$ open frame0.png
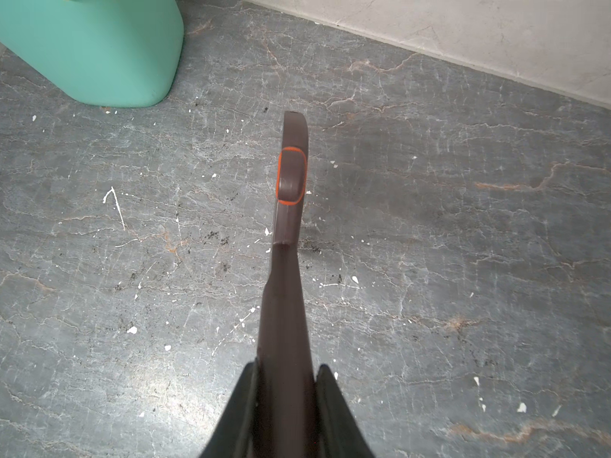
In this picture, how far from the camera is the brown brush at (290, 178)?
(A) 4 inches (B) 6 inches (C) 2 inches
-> (B) 6 inches
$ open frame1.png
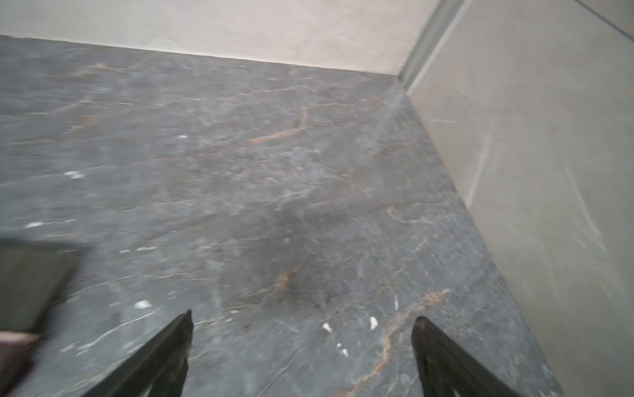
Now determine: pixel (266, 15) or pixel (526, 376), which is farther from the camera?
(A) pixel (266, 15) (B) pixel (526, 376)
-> (A) pixel (266, 15)
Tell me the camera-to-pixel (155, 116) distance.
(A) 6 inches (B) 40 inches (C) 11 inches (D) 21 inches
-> (C) 11 inches
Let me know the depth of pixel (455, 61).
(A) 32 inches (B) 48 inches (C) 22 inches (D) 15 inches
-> (D) 15 inches
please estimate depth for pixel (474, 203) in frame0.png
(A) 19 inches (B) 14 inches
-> (B) 14 inches
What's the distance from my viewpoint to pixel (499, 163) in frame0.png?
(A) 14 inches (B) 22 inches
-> (A) 14 inches
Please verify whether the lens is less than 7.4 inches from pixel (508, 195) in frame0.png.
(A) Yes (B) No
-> (B) No
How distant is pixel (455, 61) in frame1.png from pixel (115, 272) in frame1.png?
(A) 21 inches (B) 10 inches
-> (A) 21 inches
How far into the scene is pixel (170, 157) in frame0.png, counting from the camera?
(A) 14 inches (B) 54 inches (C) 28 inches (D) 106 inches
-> (A) 14 inches
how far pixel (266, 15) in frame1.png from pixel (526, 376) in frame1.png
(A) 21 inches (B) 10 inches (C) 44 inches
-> (A) 21 inches
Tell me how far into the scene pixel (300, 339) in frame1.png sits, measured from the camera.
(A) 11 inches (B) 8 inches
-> (B) 8 inches
